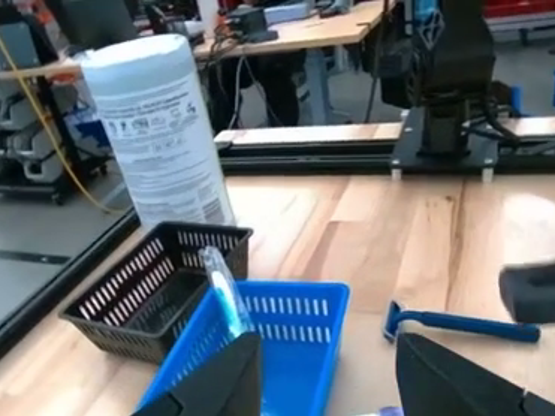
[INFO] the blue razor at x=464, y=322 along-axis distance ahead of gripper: 24.3 centimeters
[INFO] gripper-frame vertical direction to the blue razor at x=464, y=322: down
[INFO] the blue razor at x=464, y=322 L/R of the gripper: right
